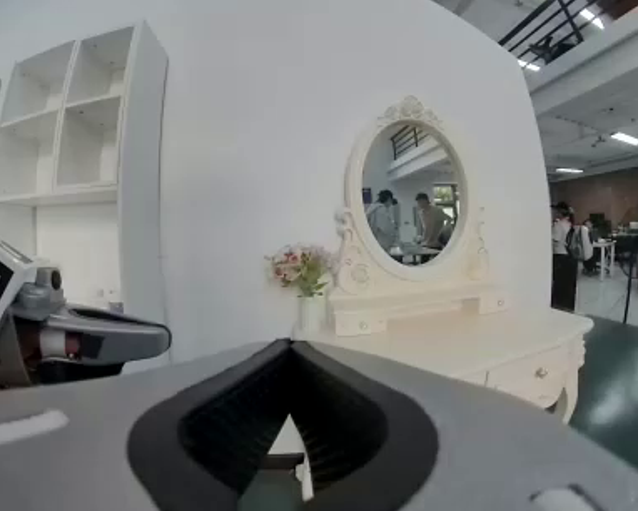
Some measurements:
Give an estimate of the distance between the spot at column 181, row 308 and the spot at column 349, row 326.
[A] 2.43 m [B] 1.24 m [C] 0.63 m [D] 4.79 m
[C]
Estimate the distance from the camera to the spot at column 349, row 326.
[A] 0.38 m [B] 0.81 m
[B]
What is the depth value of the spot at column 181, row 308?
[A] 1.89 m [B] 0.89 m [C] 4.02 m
[B]
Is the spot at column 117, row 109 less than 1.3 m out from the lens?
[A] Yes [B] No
[A]
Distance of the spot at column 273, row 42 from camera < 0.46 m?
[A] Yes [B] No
[B]
